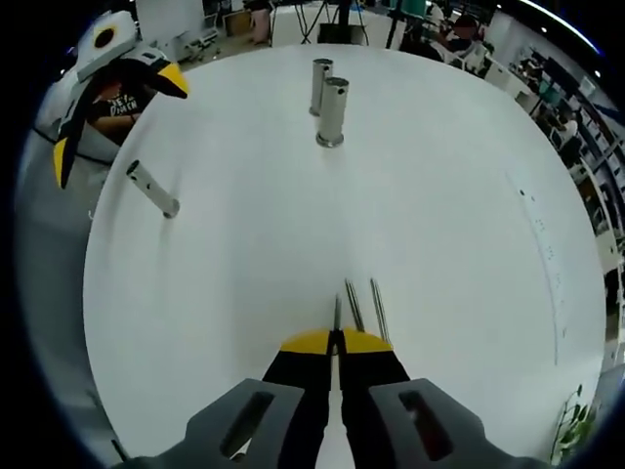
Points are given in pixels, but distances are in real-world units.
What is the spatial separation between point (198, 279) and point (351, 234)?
0.116m

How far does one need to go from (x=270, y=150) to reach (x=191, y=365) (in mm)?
191

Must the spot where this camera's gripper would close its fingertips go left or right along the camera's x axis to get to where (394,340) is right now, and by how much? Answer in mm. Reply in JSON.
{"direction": "right", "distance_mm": 41}

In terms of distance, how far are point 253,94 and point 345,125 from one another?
0.469ft

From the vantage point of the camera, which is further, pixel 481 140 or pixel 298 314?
pixel 481 140

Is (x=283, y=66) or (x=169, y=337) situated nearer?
(x=169, y=337)

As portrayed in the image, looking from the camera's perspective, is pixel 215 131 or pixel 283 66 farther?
pixel 283 66

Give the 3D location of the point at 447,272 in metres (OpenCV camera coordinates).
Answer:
(0.095, 0.026, 0.141)

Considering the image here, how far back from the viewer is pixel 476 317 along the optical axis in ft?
0.419

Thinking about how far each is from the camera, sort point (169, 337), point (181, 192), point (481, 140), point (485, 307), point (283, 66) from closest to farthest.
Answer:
1. point (169, 337)
2. point (485, 307)
3. point (181, 192)
4. point (481, 140)
5. point (283, 66)

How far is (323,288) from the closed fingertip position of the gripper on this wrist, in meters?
0.031

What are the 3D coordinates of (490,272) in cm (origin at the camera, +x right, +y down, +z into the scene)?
(15.0, 3.0, 14.3)

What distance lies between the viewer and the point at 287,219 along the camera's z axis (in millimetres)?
149

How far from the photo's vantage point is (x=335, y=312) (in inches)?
4.99

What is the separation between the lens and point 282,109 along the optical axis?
202 mm

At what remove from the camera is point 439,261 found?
5.67 inches

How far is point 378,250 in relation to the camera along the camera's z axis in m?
0.144

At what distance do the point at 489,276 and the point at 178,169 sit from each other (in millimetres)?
318

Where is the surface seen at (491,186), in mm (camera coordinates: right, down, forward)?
(198, -63, 184)

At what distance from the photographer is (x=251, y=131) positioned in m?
0.185

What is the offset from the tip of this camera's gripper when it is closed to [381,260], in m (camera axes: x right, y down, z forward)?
(0.035, -0.047, 0.016)

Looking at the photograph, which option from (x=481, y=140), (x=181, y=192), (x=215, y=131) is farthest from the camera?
(x=481, y=140)

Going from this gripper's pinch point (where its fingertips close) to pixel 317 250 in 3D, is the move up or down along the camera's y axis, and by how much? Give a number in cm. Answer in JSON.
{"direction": "up", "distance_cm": 5.4}

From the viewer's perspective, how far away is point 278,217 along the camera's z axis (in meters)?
0.149

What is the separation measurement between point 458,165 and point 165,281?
0.305 m

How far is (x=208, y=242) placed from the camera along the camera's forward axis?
0.138m

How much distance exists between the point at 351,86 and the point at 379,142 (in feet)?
0.424
